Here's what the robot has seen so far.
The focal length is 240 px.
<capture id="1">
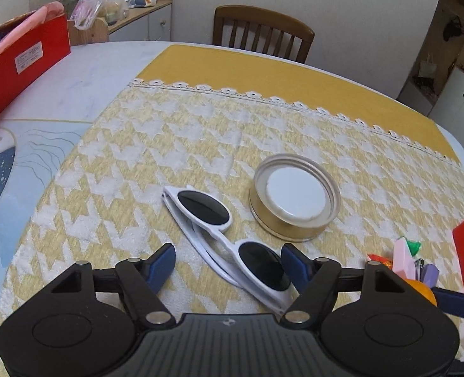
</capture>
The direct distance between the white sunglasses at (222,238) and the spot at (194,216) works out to 2.5 cm.
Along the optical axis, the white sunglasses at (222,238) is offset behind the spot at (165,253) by 2.2 cm.
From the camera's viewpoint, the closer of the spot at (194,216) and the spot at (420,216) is the spot at (194,216).
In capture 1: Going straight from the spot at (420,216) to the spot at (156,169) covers 30.7 cm.
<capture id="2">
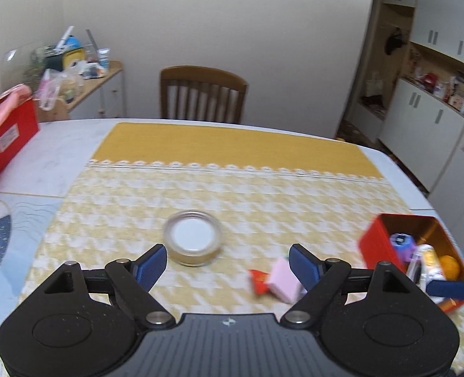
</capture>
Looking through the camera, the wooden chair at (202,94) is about 112.8 cm away.
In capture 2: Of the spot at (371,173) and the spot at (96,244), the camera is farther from the spot at (371,173).
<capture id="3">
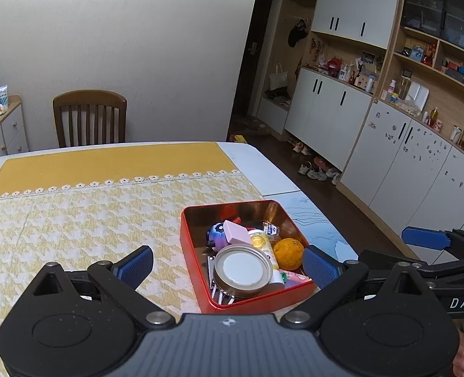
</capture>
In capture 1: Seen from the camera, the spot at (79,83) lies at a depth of 29.8 cm.
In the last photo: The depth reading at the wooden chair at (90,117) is 105.4 cm.
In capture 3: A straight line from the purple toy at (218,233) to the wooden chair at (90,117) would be 110.3 cm long.
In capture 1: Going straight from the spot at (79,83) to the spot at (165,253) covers 34.1 cm.
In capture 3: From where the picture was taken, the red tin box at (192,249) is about 31.0 cm away.
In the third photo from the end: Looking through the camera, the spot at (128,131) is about 23.6 cm away.
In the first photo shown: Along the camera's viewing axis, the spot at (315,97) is 34.5 cm out.
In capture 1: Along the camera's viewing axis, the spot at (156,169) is 20.8 cm out.
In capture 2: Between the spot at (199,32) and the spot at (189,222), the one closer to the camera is the spot at (189,222).
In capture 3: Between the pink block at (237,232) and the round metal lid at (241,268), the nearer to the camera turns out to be the round metal lid.
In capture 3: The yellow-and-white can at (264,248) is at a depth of 34.9 cm.
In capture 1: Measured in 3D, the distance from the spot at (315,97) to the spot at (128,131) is 28.2 cm.
